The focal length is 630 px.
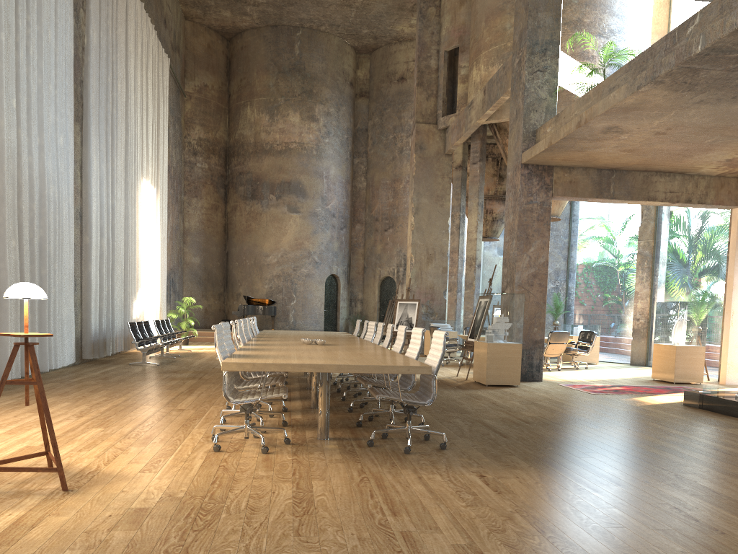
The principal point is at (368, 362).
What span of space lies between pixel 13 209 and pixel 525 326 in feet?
27.3

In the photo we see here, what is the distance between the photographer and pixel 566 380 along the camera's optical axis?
1193 cm

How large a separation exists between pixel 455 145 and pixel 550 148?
24.1 ft

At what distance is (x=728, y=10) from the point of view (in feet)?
20.5

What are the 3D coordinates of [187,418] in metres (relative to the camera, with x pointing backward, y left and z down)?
(-6.64, 1.91, 0.58)

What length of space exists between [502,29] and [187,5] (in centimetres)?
1288

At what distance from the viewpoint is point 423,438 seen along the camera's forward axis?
5956 mm

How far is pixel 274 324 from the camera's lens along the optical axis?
75.9 feet

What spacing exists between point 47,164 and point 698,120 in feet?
31.4

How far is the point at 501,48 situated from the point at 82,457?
536 inches

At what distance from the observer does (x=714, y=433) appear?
672 cm

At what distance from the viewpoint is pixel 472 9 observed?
15.8 m

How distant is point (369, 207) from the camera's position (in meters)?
25.8

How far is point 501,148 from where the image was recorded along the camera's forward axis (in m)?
16.0

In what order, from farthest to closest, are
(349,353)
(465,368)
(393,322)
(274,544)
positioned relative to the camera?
(393,322)
(465,368)
(349,353)
(274,544)

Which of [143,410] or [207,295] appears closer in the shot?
[143,410]

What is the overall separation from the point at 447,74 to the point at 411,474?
16.1 meters

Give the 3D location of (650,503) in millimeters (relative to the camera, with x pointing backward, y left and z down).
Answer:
(-4062, -1805, 900)

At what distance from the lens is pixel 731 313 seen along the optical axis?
1194 cm

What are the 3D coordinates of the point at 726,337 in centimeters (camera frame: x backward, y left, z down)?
(-1203, -680, -48)

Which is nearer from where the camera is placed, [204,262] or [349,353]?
[349,353]

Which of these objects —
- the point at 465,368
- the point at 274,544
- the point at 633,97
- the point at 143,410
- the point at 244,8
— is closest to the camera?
the point at 274,544

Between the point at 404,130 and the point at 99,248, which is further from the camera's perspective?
the point at 404,130
